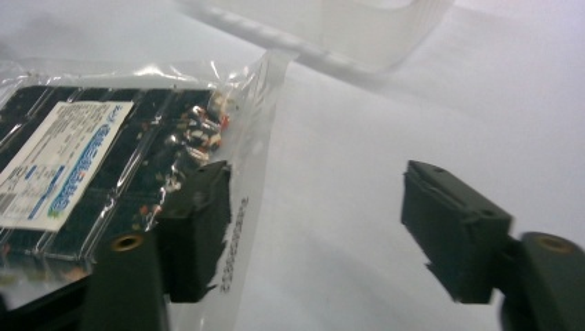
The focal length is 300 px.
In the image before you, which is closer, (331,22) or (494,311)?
(494,311)

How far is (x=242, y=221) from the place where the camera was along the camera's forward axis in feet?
0.56

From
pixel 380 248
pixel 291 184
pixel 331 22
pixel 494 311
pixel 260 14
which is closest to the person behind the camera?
pixel 494 311

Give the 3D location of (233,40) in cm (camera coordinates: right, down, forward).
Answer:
(-5.3, -11.3, 27.1)

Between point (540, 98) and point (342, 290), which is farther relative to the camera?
point (540, 98)

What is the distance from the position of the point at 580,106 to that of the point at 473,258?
20.0 cm

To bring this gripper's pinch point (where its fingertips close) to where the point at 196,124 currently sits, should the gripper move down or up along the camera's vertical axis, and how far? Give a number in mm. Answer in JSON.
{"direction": "up", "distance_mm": 32}

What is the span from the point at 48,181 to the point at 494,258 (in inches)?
8.54

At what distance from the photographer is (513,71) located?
21.6 cm

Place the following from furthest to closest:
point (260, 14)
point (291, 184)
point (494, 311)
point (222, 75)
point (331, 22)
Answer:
point (260, 14) → point (222, 75) → point (331, 22) → point (291, 184) → point (494, 311)

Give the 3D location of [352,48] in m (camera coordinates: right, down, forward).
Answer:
(0.045, -0.087, 0.224)

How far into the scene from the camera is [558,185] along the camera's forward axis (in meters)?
0.16

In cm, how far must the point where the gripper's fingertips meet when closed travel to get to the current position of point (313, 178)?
6.8

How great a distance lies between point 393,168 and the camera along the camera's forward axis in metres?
0.18

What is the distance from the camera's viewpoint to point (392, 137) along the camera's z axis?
192 mm

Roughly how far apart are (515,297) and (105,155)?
0.20m

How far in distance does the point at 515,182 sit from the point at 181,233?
179 mm

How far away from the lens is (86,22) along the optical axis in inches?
12.39

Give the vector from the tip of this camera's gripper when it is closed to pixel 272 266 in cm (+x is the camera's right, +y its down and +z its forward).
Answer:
(-1.9, 4.5, 4.0)

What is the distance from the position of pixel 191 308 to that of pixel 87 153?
0.12 metres

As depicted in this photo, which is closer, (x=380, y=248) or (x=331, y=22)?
(x=380, y=248)

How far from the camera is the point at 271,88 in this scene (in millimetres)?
229

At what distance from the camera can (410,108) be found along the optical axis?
8.06 inches

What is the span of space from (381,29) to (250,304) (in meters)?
0.18

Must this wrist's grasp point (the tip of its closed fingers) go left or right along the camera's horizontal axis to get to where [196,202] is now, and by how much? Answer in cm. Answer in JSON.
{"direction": "left", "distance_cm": 3.3}

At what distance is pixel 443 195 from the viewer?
0.08 metres

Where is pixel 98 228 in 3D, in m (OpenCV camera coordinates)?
(-0.101, 0.033, 0.156)
